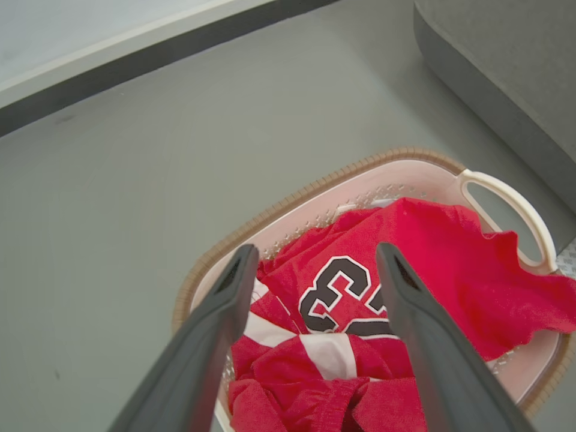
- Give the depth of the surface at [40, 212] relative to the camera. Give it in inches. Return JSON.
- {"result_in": 16.7}
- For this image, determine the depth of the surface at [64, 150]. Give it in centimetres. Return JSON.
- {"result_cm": 46.3}
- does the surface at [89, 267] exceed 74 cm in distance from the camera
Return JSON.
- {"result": false}
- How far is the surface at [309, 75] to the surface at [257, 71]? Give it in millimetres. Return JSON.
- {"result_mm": 91}
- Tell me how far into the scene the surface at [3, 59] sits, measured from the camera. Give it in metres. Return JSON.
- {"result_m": 0.406}
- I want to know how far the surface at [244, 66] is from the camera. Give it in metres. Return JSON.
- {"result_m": 0.520}
